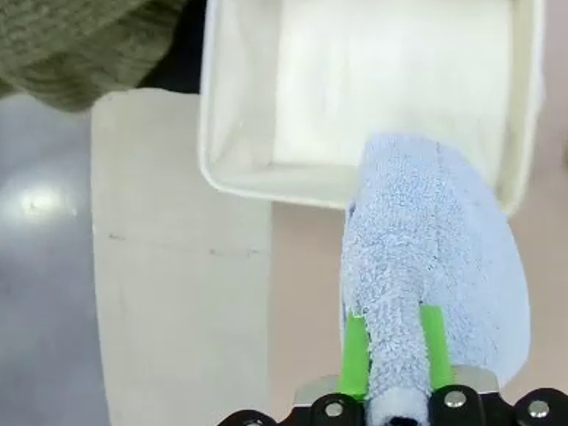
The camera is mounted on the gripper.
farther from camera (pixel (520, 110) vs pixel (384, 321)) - pixel (520, 110)
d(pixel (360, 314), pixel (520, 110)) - 343mm
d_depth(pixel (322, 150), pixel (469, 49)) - 76mm
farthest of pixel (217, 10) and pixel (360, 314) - pixel (217, 10)
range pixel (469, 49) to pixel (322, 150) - 189mm
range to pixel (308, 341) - 629mm
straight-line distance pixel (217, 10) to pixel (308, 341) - 390mm
